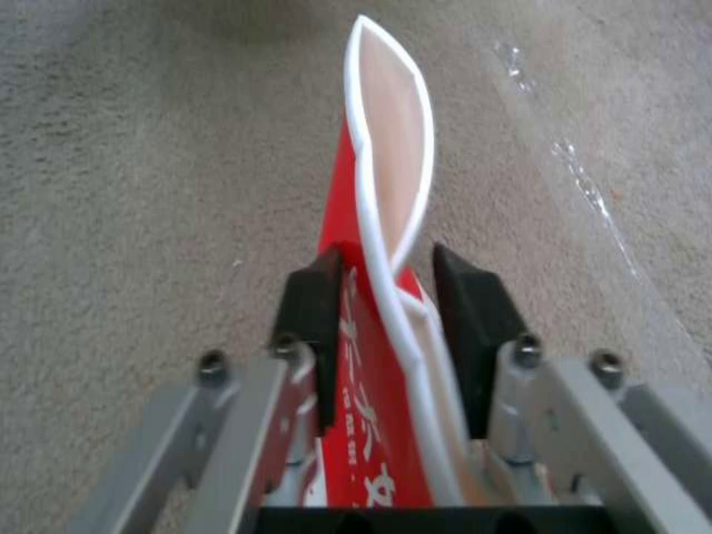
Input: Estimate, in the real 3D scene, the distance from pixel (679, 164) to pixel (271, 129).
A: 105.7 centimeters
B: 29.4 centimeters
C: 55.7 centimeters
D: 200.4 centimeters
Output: B: 29.4 centimeters
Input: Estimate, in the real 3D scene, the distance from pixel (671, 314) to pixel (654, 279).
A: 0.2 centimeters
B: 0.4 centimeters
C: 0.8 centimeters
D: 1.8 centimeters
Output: D: 1.8 centimeters
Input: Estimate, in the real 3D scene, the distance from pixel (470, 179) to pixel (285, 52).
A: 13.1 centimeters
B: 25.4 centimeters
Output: A: 13.1 centimeters
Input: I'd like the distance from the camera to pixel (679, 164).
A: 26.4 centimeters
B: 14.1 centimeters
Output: A: 26.4 centimeters
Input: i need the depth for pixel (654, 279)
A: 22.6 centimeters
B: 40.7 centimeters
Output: A: 22.6 centimeters
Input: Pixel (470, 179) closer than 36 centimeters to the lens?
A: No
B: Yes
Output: B: Yes
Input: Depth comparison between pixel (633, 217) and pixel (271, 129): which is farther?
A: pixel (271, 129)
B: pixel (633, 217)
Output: B: pixel (633, 217)
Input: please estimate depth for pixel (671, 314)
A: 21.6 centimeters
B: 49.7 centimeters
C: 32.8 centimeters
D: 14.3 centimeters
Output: A: 21.6 centimeters
